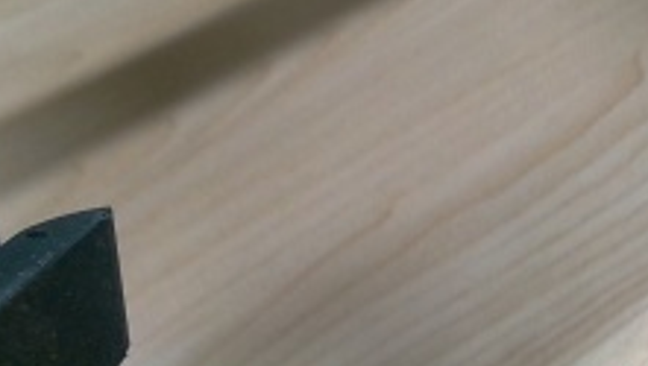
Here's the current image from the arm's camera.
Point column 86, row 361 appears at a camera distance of eight centimetres.
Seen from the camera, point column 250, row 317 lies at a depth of twenty-four centimetres.
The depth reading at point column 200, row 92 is thirty centimetres.
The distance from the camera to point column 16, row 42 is thirty-three centimetres.
